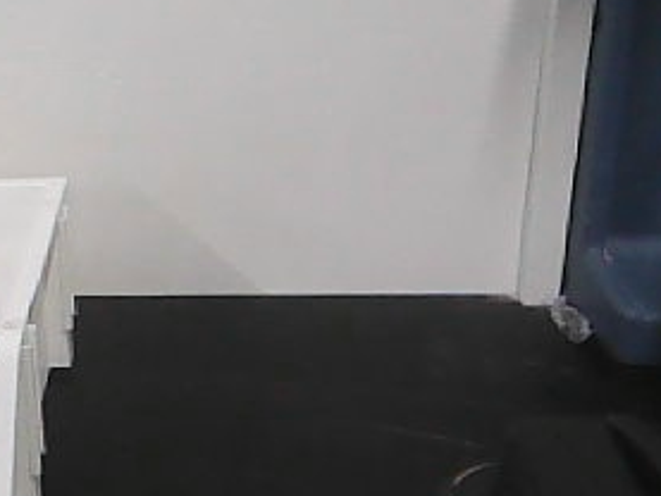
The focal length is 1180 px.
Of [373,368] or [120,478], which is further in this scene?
[373,368]

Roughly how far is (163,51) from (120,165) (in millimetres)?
83

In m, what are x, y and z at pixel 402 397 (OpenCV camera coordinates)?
(0.041, 0.086, 0.687)

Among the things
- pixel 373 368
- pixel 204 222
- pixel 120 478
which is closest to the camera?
pixel 120 478

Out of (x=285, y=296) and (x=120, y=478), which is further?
(x=285, y=296)

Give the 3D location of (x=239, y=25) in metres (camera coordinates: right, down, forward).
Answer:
(-0.055, -0.137, 0.706)

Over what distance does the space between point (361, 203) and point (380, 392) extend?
13.6 cm

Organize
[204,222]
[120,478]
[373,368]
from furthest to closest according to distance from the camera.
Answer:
[204,222], [373,368], [120,478]

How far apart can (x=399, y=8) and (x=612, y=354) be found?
241mm

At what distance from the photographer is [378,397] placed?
687mm

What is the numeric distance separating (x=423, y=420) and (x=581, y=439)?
565 millimetres

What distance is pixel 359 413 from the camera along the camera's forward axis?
2.204ft

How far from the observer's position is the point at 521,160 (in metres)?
0.759

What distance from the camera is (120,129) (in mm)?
732

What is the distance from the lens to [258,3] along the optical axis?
702 mm

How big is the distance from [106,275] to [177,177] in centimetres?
8.7

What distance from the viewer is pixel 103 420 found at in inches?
25.78

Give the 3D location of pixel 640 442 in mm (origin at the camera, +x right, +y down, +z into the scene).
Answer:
(27, 17, 107)

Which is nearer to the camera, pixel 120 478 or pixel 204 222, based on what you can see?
pixel 120 478

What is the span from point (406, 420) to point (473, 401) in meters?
0.044

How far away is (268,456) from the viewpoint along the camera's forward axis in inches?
24.96

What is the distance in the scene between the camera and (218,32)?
708 mm

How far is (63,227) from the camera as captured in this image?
25.93 inches
